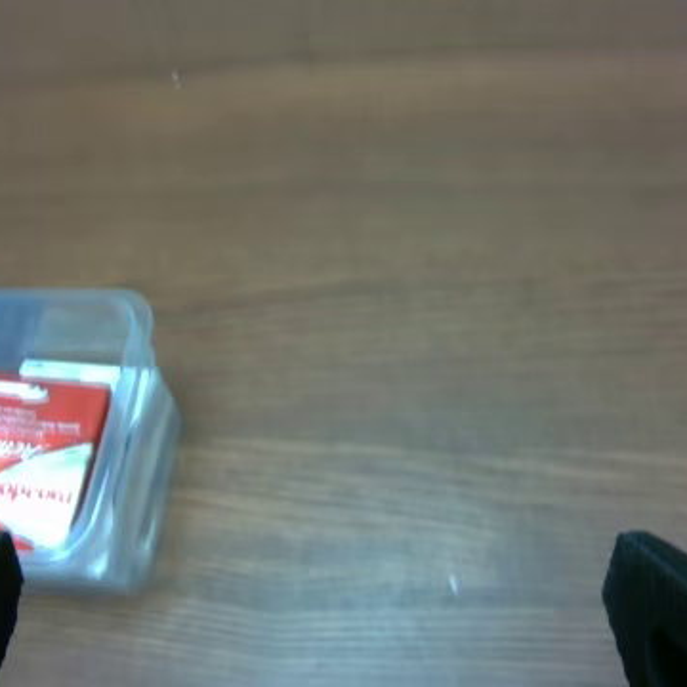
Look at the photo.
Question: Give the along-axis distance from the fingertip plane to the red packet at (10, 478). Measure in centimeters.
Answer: About 16.2 cm.

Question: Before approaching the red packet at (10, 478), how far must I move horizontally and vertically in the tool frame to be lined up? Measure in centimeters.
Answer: Left: 13.7 cm; down: 10.6 cm.

